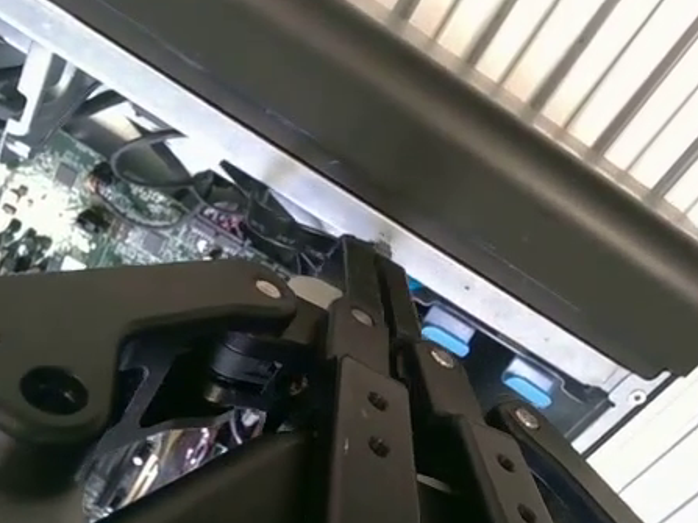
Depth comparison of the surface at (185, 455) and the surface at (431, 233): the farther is the surface at (185, 455).
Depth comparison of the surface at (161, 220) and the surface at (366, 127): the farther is the surface at (161, 220).
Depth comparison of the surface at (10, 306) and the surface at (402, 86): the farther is the surface at (402, 86).
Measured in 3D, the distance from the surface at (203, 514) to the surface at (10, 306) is 3.5 centimetres.
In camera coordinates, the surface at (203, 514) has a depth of 6.9 centimetres.
